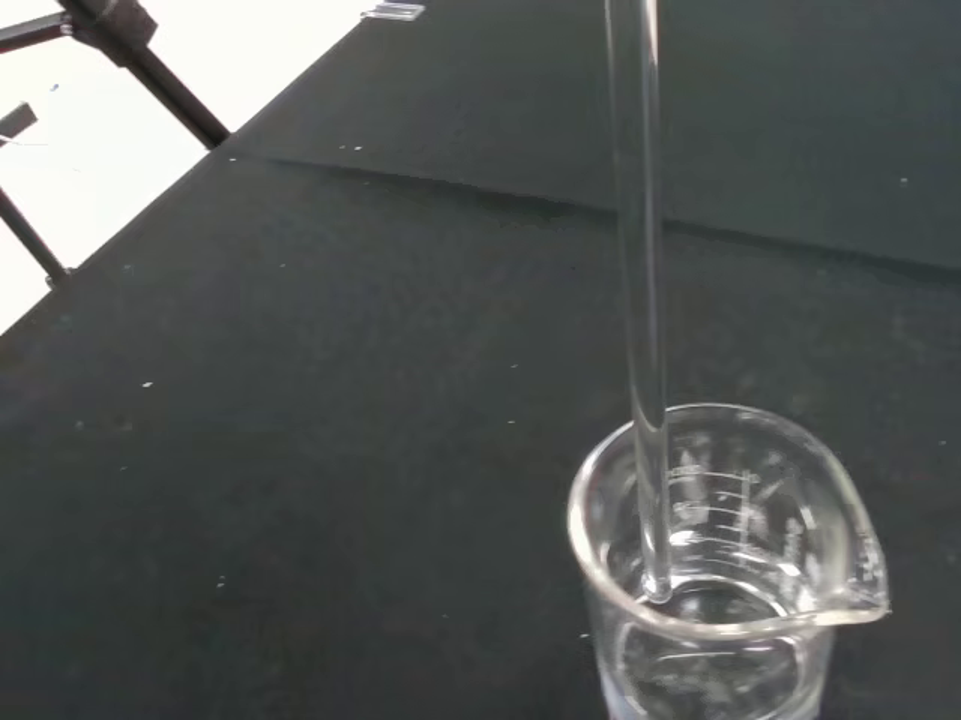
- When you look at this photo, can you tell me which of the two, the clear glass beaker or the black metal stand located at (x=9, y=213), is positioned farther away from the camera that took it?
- the black metal stand
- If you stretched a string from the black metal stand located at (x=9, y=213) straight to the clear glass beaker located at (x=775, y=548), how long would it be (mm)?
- approximately 1049 mm
